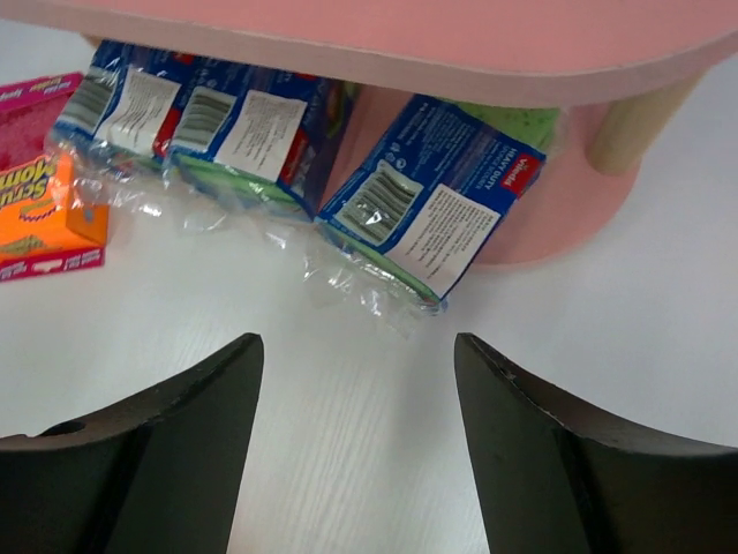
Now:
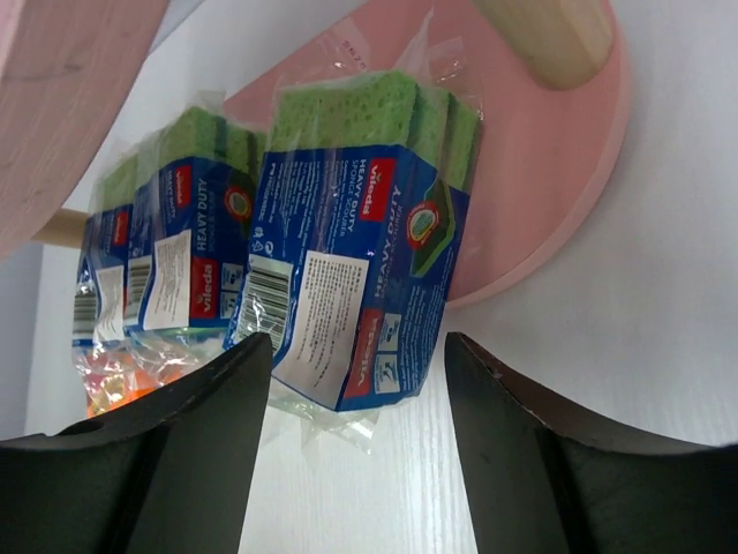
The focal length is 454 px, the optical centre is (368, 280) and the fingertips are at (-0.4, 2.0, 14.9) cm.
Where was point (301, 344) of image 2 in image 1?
[411, 245]
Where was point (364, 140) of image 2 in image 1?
[518, 136]
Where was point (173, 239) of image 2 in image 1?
[278, 99]
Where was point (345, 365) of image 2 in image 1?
[455, 274]
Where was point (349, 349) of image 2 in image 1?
[464, 265]
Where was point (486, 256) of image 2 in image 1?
[510, 244]
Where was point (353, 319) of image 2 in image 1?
[474, 247]
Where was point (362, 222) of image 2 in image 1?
[501, 188]
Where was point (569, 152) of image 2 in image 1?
[588, 210]
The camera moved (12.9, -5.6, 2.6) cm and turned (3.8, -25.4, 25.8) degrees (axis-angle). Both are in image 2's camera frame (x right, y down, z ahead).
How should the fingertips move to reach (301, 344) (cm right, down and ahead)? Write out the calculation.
Match in image 1: (411, 245)
Lens distortion: small
With the camera's turn undone = (411, 245) rotated by (-3.8, 25.4, -25.8) degrees = (613, 205)
Parallax in x = 613 - 301 = 312 px
Pixels from centre = 613 - 368 = 245 px
Depth = (focal length * move right - pixels from centre * move ahead) / parallax = (454 * 12.9 - 245 * 2.6) / 312 = (5856.6 - 637) / 312 = 5219.6 / 312 = 16.7 cm
Right of the camera = (x - centre x) * depth / focal length = (301 - 368) * 16.7 / 454 = -2.5 cm
Down from the camera = (y - centre y) * depth / focal length = (344 - 280) * 16.7 / 454 = 2.4 cm
Offset = (right, down, depth) - fingertips = (-2.5, 2.4, 16.7) - (-0.4, 2.0, 14.9) = (-2.1, 0.4, 1.8) cm
Between the fingers? maybe
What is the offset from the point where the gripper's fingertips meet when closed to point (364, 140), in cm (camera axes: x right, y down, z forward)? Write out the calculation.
Match in image 1: (518, 136)
Lens distortion: small
With the camera's turn undone = (518, 136) rotated by (-3.8, 25.4, -25.8) degrees = (681, 24)
Parallax in x = 681 - 364 = 317 px
Pixels from centre = 681 - 368 = 313 px
Depth = (focal length * move right - pixels from centre * move ahead) / parallax = (454 * 12.9 - 313 * 2.6) / 317 = (5856.6 - 813.8) / 317 = 5042.8 / 317 = 15.9 cm
Right of the camera = (x - centre x) * depth / focal length = (364 - 368) * 15.9 / 454 = -0.1 cm
Down from the camera = (y - centre y) * depth / focal length = (140 - 280) * 15.9 / 454 = -4.9 cm
Offset = (right, down, depth) - fingertips = (-0.1, -4.9, 15.9) - (-0.4, 2.0, 14.9) = (0.3, -6.9, 1.0) cm
Between the fingers? no
